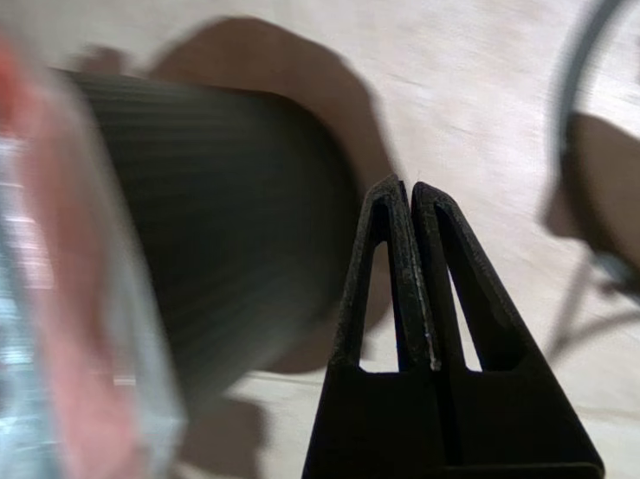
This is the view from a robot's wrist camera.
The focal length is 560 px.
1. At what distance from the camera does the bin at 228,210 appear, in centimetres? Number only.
30.1
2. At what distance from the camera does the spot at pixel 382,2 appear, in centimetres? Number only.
37.3
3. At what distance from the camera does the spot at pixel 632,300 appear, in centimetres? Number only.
32.6
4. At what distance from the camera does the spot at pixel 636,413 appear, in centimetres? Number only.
33.7
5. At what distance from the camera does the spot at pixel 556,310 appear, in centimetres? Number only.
35.3
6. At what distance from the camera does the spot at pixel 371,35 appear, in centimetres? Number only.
38.4
